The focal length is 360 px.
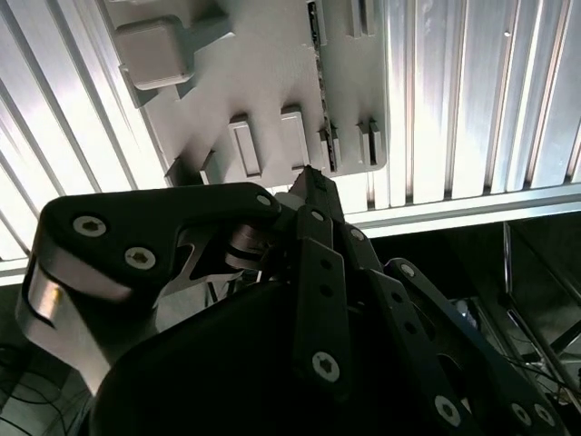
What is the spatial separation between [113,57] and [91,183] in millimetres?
134

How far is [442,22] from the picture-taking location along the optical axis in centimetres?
28.5

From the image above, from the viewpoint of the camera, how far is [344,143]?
0.335 m

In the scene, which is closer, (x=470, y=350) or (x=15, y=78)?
(x=470, y=350)

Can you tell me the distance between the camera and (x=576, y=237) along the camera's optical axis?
1281 millimetres

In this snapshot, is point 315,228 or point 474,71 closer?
point 315,228

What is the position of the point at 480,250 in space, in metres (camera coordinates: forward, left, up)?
(1.392, -0.745, -0.137)

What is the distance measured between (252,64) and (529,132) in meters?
0.262

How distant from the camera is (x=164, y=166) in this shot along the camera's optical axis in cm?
35.9

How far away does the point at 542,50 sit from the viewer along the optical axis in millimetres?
295

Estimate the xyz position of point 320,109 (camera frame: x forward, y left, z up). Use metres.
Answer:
(0.319, -0.027, 0.094)

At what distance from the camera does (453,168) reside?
1.164 ft

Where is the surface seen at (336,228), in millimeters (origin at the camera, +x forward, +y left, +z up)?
(127, -16, -5)

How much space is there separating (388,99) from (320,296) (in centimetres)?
27.5

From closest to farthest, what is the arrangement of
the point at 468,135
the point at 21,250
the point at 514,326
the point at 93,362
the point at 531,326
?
1. the point at 93,362
2. the point at 468,135
3. the point at 21,250
4. the point at 531,326
5. the point at 514,326

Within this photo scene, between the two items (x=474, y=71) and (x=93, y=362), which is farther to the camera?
(x=474, y=71)

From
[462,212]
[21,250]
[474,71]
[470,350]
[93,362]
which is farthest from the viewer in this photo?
[21,250]

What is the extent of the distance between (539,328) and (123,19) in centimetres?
190.4

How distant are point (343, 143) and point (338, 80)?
0.057 m

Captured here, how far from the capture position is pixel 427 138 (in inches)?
13.31

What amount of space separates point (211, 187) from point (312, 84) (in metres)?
0.230

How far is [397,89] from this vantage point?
31.4 centimetres

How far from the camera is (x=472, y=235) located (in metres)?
1.360
